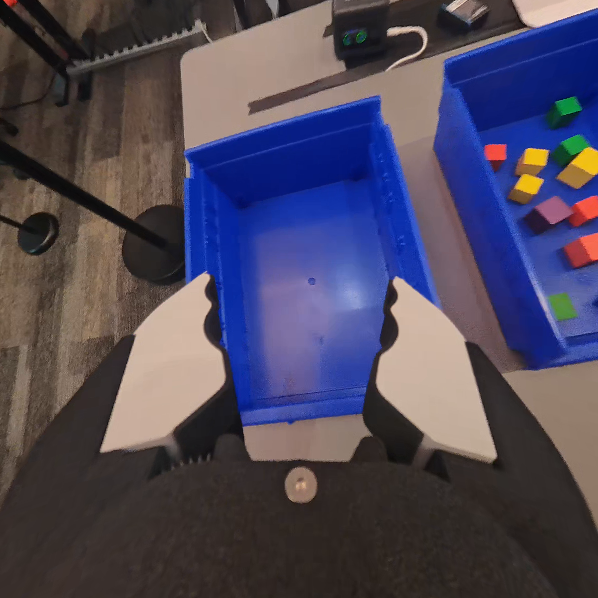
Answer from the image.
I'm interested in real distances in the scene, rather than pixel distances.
Between pixel [121, 145] and pixel [160, 187], how far is it? -> 0.42 metres
Which one is closer to the lens, pixel [415, 384] or pixel [160, 187], in this image? -> pixel [415, 384]
Measure how far pixel [388, 90] and pixel [131, 152] are from each other. -> 1.62 metres
Pixel [388, 90] — depth? -> 0.38 metres
Check if pixel [202, 31] is closer to camera than pixel [465, 426]. -> nope
Compute the depth of pixel [131, 152] in camera coordinates. -> 1.51 metres
Can you tell how far pixel [121, 145] is from the camera? -> 1.54 metres
Estimate how far pixel [465, 426] lies from pixel [202, 31] in the physical scene. -> 2.20 metres
